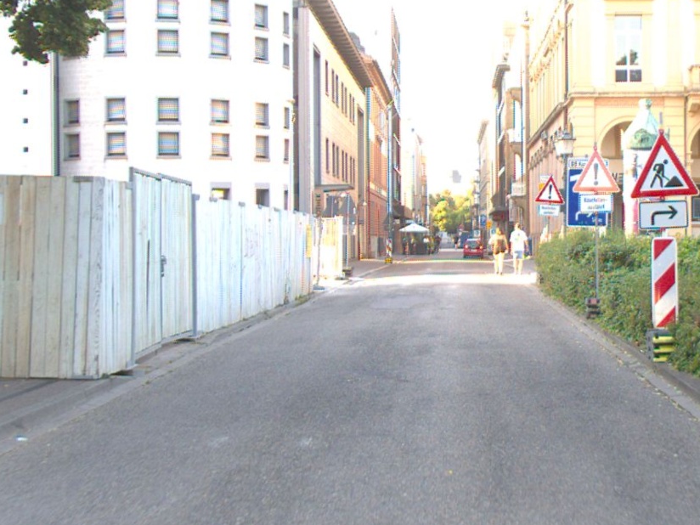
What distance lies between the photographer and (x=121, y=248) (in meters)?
15.4

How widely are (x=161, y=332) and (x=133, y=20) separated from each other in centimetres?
3501

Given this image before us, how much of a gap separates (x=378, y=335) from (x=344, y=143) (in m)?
56.0

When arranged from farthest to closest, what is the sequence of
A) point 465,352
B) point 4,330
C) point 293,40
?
point 293,40 > point 465,352 > point 4,330

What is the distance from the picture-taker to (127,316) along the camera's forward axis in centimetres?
1568

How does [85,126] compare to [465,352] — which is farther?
[85,126]

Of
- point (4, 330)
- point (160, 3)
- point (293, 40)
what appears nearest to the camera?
point (4, 330)

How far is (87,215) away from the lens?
1449cm

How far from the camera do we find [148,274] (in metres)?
17.1

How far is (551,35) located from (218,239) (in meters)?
50.5

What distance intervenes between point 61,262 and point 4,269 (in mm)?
569

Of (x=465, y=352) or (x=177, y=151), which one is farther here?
(x=177, y=151)

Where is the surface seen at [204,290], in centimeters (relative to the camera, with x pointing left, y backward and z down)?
(219, -2111, 41)

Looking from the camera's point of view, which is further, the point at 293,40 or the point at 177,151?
the point at 293,40

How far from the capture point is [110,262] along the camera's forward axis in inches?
588

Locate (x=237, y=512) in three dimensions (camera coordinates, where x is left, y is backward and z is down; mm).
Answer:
(615, -7692, 1314)

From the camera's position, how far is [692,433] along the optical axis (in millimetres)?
10657

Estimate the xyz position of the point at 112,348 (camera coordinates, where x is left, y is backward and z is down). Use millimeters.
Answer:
(2512, -14901, 869)

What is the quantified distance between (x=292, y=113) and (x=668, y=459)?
41602 millimetres

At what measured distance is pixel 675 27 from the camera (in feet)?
191

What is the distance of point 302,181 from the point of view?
5953 cm

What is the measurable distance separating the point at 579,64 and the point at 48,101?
73.1ft

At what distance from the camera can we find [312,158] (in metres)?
59.6
